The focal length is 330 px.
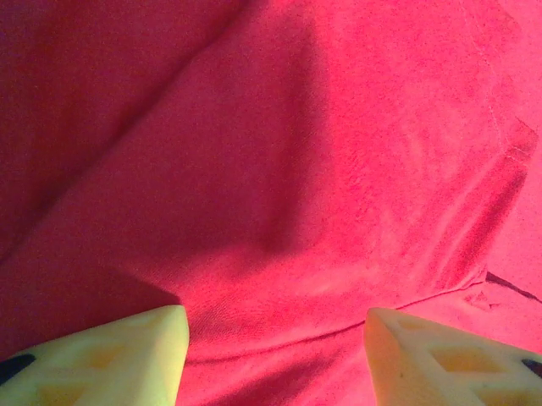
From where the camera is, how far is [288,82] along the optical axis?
3.88 inches

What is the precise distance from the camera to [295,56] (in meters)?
0.098

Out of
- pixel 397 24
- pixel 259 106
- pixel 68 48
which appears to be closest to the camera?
pixel 68 48

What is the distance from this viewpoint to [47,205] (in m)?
0.073

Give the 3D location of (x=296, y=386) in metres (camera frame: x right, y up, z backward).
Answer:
(0.009, -0.066, -0.117)

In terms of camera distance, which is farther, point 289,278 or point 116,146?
point 289,278

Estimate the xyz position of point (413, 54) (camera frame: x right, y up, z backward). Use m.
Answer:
(0.055, 0.057, -0.126)

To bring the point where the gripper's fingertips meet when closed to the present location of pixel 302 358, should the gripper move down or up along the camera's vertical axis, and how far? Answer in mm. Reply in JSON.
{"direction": "down", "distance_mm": 22}

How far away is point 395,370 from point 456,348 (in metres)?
0.014

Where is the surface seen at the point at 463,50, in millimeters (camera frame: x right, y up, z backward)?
(84, 66, -141)

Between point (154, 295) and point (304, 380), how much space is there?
65 mm

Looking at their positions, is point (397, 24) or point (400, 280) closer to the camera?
point (397, 24)

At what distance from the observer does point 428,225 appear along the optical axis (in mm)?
147

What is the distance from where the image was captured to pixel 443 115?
142 millimetres

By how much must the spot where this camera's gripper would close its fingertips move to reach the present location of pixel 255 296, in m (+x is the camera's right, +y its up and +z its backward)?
(-0.006, 0.005, -0.011)

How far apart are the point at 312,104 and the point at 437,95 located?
0.224 ft

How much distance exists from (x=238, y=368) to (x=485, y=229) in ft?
0.462

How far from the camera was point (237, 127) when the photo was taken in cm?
9.4

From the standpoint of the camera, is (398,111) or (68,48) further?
(398,111)

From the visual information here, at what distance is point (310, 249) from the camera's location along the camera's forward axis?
0.108 meters

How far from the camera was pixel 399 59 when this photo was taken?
0.402 ft

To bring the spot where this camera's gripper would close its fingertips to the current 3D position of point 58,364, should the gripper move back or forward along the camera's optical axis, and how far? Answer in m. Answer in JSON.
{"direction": "back", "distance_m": 0.031}

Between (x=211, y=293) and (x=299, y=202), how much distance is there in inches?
1.53

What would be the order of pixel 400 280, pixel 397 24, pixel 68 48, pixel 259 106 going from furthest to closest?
pixel 400 280 > pixel 397 24 > pixel 259 106 > pixel 68 48

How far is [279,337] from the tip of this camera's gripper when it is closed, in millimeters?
21

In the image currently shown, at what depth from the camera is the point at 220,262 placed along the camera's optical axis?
0.095 metres
